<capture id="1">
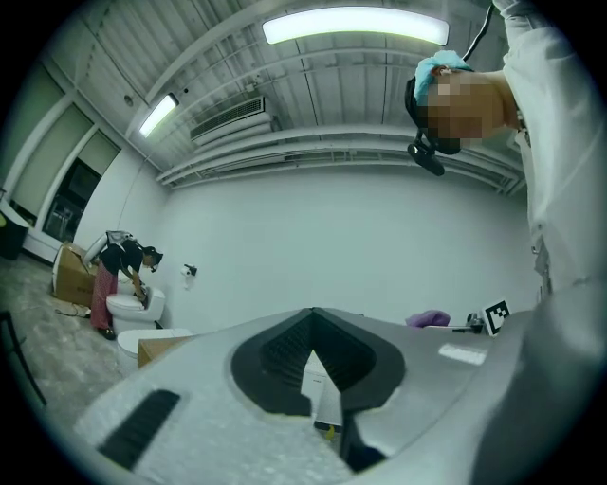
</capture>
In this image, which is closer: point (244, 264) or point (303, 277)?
Point (303, 277) is nearer the lens.
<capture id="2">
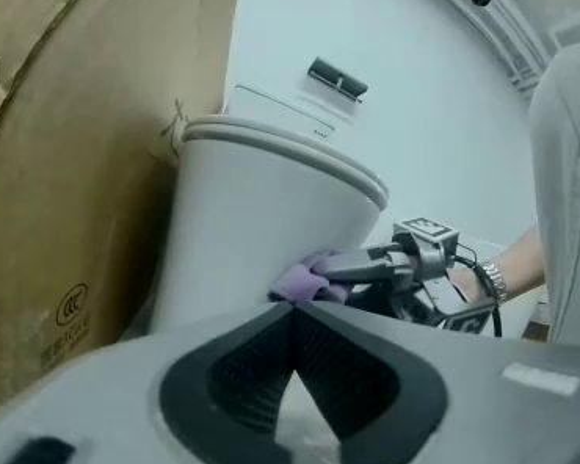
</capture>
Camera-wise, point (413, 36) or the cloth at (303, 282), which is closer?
The cloth at (303, 282), I think.
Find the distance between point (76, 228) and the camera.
Point (76, 228) sits about 0.164 meters away.
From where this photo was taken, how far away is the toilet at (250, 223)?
It's 0.272 meters away.
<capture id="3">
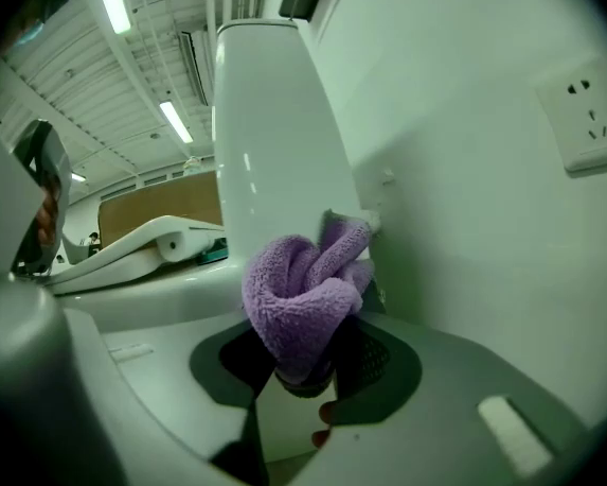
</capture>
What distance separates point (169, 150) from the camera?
2.761 meters.
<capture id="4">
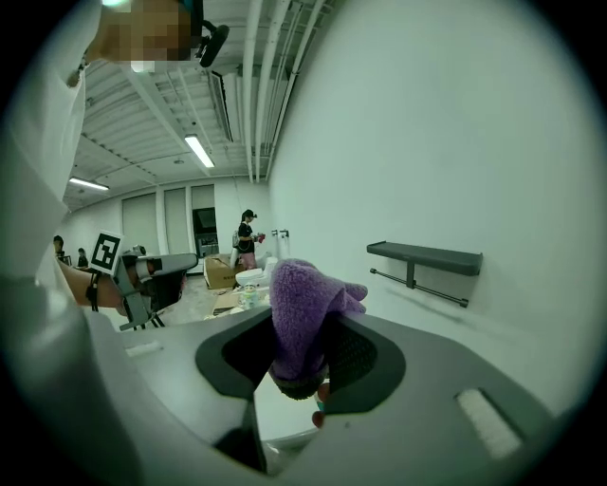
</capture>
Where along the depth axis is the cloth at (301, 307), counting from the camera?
0.080 meters, roughly.
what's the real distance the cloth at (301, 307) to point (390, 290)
Looks like 0.507 meters.
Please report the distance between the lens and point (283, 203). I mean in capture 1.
Roughly 1.553 meters from the viewpoint.
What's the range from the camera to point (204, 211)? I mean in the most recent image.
Looks like 3.609 meters.
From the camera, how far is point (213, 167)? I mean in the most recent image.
Depth: 3.187 meters.
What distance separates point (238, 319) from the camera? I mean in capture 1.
The depth is 1.160 meters.
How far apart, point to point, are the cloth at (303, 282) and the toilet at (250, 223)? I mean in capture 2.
About 0.090 meters, straight-line.
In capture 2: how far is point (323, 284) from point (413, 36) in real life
Best guess: 1.834 meters.
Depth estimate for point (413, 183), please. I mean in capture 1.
Point (413, 183) sits about 1.292 meters away.
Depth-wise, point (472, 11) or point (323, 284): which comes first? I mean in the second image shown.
It looks like point (323, 284) is nearer.
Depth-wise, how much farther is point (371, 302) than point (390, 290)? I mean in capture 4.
I'd say 0.096 meters.
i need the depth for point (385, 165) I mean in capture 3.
Depth: 0.244 meters.
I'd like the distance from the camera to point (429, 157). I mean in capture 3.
About 0.162 meters.
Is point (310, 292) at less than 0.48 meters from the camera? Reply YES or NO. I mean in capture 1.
NO
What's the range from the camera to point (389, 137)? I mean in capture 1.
It's roughly 1.134 meters from the lens.
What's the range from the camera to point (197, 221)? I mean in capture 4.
It's about 3.577 meters away.
